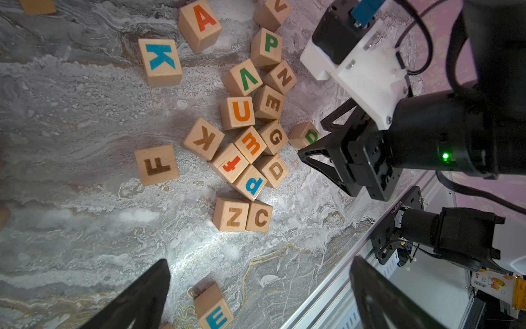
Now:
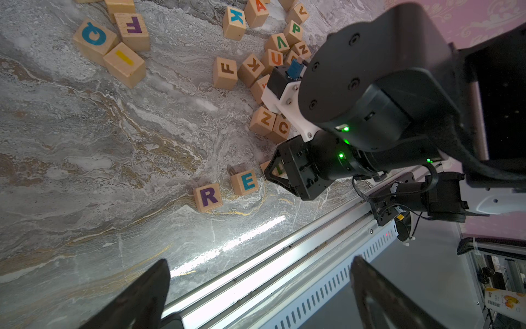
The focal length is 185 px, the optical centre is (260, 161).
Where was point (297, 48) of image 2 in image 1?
[274, 78]
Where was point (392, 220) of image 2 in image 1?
[394, 251]
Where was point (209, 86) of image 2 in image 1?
[138, 185]
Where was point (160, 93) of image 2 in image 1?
[50, 232]
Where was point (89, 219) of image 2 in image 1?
out of view
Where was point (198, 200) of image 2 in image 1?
out of view
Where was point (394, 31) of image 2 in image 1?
moved
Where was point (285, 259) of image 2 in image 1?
out of view
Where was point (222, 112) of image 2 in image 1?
[168, 215]
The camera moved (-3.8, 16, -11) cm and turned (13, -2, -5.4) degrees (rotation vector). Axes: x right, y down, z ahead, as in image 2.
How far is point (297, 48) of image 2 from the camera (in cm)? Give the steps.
Same point in image 1: (274, 78)
Lens distortion: small, but non-square pixels can throw off triangulation
Estimated depth ≈ 34.6 cm
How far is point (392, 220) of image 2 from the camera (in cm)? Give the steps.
Same point in image 1: (394, 251)
Lens distortion: small, but non-square pixels can throw off triangulation
Estimated depth ≈ 45.1 cm
